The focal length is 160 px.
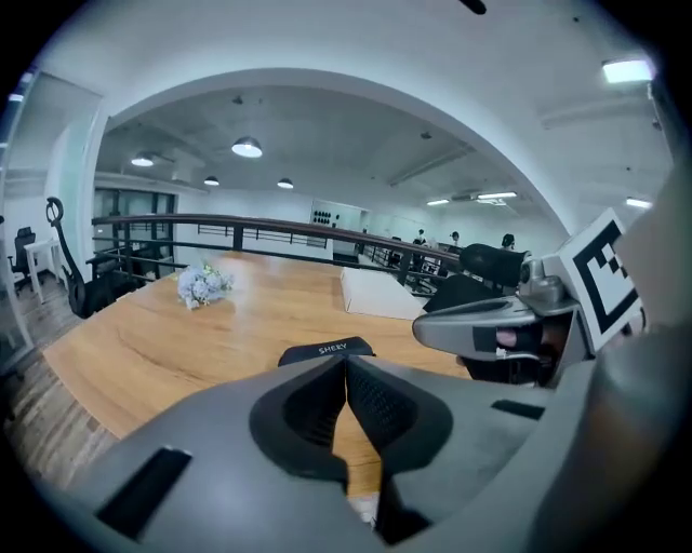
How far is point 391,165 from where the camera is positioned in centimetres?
398.0

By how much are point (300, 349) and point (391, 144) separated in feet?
14.112

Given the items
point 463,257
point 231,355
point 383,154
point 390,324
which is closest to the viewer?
point 231,355

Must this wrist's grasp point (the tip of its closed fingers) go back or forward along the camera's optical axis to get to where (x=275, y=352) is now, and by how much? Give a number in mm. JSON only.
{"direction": "forward", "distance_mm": 165}

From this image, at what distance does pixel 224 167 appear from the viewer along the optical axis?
3.846 meters

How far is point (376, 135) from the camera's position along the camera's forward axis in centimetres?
279.8

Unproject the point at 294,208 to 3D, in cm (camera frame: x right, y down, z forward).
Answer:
(-163.7, -222.3, 506.7)

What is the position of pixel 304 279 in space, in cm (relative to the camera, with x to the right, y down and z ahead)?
(-16.9, 1.4, 68.4)

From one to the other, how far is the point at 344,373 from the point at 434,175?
5.381 m

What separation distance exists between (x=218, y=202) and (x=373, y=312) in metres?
6.413

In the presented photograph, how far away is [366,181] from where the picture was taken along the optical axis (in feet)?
16.188

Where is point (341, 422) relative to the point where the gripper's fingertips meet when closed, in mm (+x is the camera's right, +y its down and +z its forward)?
(-12, 144, 66)

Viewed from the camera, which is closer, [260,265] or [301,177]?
[260,265]

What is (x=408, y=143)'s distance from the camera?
111.64 inches

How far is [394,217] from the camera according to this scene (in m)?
5.474

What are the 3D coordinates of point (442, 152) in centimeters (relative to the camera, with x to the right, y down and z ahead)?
(220.3, -276.3, 281.5)

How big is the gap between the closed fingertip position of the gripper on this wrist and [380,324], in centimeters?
36.1

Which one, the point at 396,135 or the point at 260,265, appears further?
the point at 396,135

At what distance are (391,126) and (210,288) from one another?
12.454 feet

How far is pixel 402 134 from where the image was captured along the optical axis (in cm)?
259.3

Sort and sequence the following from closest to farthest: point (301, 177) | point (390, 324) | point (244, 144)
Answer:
point (390, 324), point (244, 144), point (301, 177)

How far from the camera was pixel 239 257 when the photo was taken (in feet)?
2.626

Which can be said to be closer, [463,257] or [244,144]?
[463,257]

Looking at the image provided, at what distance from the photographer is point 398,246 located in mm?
1159

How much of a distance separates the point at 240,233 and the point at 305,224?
17.96 inches

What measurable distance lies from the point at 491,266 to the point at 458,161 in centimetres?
402.1

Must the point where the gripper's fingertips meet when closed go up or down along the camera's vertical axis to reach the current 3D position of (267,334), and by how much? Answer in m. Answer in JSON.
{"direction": "down", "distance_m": 0.070}
